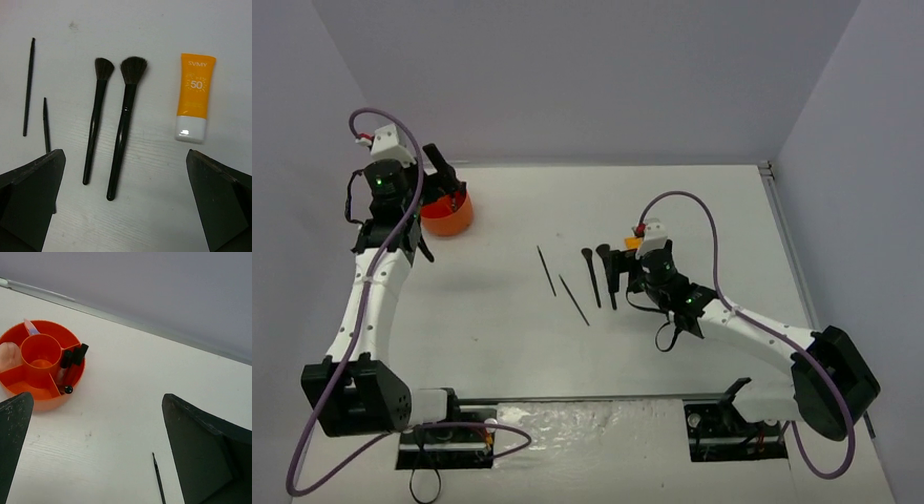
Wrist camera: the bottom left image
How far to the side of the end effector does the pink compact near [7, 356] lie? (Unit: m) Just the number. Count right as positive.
-0.155
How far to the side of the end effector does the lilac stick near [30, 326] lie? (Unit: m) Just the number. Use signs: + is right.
-0.126
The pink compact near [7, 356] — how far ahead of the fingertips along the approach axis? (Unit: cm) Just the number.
16.5
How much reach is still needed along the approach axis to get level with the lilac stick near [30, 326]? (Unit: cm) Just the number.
22.2
